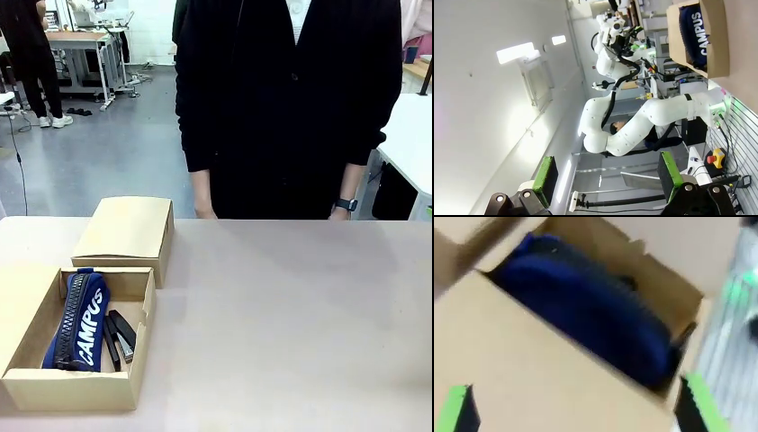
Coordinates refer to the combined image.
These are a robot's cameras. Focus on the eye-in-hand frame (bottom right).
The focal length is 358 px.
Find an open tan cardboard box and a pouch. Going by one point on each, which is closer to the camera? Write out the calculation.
Open tan cardboard box: pixel (540, 418), depth ≈ 27.8 cm
Pouch: pixel (579, 305), depth ≈ 35.7 cm
Comparison: 27.8 < 35.7
Closer to the camera: open tan cardboard box
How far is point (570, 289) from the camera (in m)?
0.348
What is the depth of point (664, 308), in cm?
48.1
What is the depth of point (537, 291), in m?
0.359
